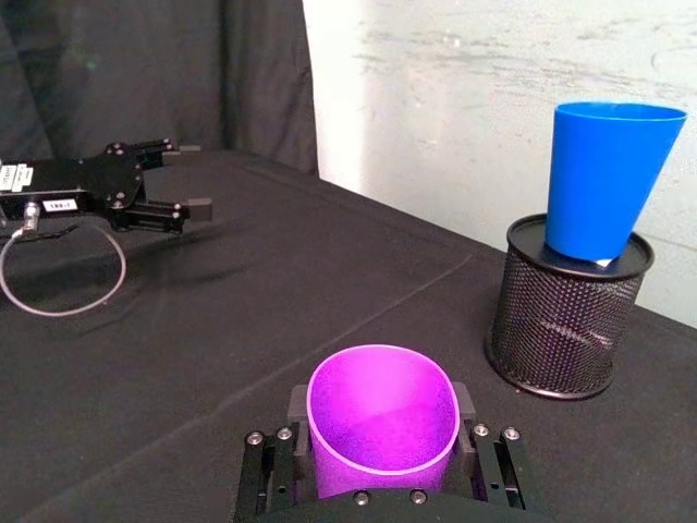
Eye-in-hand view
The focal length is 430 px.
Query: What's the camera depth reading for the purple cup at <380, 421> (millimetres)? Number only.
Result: 172
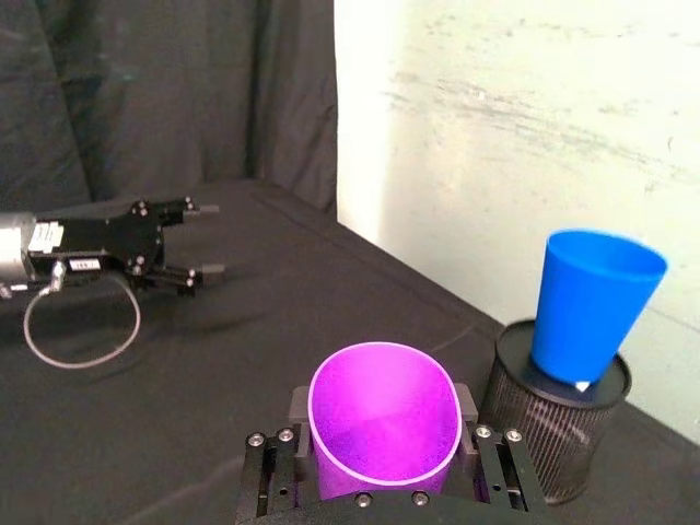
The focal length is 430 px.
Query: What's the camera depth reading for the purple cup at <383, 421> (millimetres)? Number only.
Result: 173
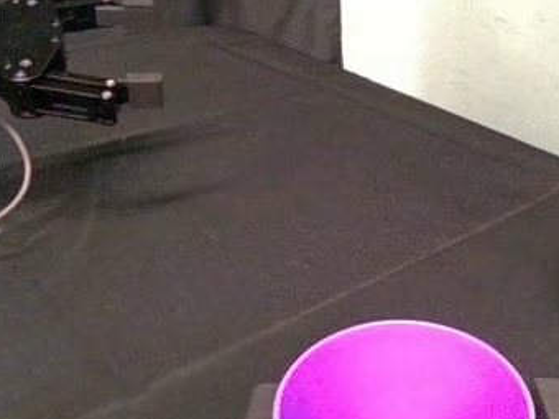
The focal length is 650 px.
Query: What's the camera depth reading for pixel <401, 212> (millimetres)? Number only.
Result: 405
